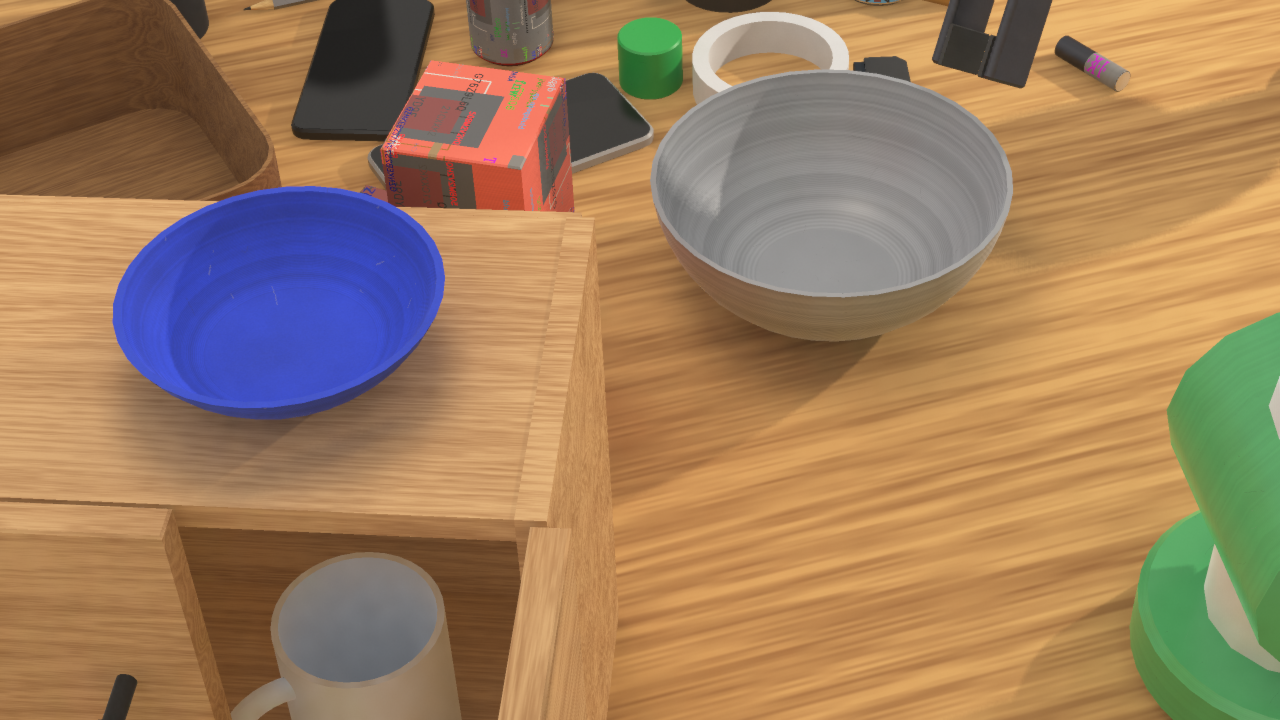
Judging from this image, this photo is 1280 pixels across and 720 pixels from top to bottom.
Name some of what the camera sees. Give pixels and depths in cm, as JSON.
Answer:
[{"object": "cylinder", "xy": [650, 58], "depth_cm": 123.8}, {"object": "phone", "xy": [363, 69], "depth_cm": 127.9}]

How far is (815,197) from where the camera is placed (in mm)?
1169

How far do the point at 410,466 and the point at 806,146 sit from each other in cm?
51.8

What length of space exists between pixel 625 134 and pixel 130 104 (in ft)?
1.01

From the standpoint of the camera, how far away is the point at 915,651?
94.8 centimetres

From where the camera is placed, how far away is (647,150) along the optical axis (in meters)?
1.23

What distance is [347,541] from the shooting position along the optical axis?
0.95 m

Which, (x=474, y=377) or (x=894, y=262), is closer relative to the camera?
(x=474, y=377)

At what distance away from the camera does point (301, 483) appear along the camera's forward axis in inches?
27.68

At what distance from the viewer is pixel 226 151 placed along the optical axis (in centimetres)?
120.7

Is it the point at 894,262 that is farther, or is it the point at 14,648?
the point at 894,262

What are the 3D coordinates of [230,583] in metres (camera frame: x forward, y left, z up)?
(0.976, 0.196, -0.107)

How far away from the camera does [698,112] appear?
113.2cm

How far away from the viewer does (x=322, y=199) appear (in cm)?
76.9

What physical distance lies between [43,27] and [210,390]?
1.800 ft

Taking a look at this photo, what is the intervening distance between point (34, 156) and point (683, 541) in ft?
1.64

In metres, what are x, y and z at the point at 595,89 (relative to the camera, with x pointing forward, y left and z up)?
(1.257, 0.027, 0.166)

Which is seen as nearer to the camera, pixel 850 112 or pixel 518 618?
pixel 518 618
